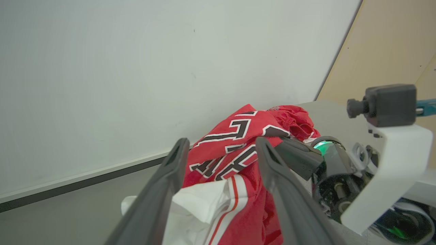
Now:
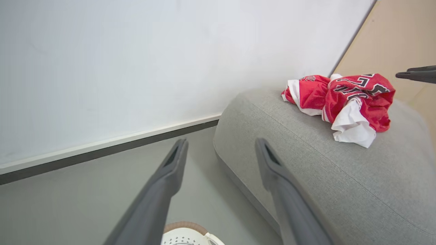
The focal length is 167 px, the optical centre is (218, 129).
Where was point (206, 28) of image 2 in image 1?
[193, 73]
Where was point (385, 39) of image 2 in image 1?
[358, 61]
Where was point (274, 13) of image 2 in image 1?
[250, 54]
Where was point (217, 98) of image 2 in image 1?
[209, 124]
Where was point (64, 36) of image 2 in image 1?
[87, 90]
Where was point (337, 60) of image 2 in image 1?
[321, 81]
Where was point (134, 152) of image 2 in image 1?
[138, 174]
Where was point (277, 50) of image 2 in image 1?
[259, 81]
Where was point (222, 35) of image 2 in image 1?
[208, 76]
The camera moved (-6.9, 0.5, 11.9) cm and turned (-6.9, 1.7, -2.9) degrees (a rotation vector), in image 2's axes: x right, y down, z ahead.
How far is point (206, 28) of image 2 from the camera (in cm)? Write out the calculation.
In image 1: (193, 73)
Lens distortion: small
Corrected for the turn = (193, 73) rotated by (6.9, -1.7, 2.9) degrees = (190, 48)
Parallax in y = 48 − 28 = 20 px
Pixels from centre = 48 − 129 = -81 px
Depth = (focal length × move down − pixels from centre × move ahead) / parallax = (167 × 0.5 − (-81) × 11.9) / 20 = (83.5 − (-963.9)) / 20 = 1047.4 / 20 = 52.4 cm
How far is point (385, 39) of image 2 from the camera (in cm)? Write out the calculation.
In image 1: (358, 61)
Lens distortion: too large to triangulate
Depth by eye ≈ 101.4 cm
